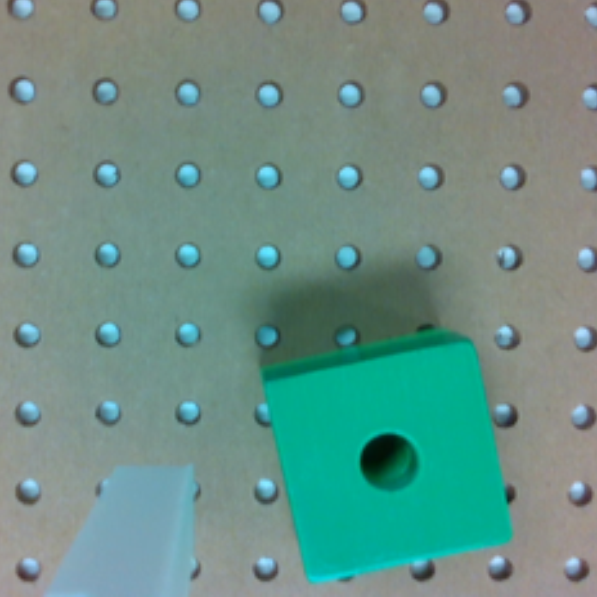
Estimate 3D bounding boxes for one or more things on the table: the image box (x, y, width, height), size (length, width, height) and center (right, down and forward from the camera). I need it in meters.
green block: [262, 329, 250, 253], [0.061, 0.059, 0.033], [0.023, 0.044, 0.241] m

